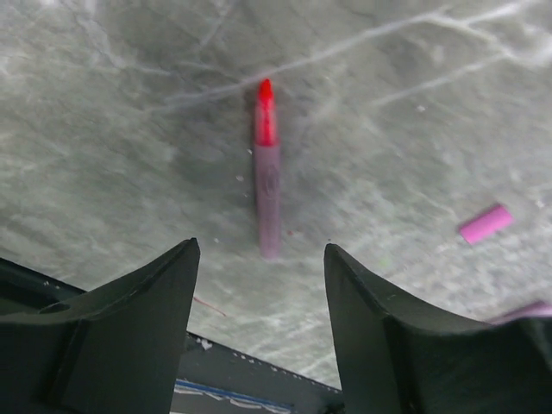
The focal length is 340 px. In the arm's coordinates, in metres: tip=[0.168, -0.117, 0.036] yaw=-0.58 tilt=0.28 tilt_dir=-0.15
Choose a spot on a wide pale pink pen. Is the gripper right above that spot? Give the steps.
Wide pale pink pen: at (267, 140)
Going straight down, the gripper lands at: (248, 201)
Gap right in the image ≈ 0.009 m
Gap up in the image ≈ 0.038 m
Image right, in the arm's axes = (cos(yaw), sin(yaw)) = (cos(-0.58), sin(-0.58)) = (0.836, -0.548)
Image up, in the arm's axes = (-sin(yaw), cos(yaw)) = (0.548, 0.836)
Move = gap right × image right + gap up × image up = 0.009 × (0.836, -0.548) + 0.038 × (0.548, 0.836) = (0.028, 0.027) m
Target = tip + move = (0.168, -0.117) + (0.028, 0.027) = (0.196, -0.090) m
Length of the move = √(0.028² + 0.027²) = 0.039 m
Lined up (within 0.02 m)? 0.039 ≥ 0.02, so no
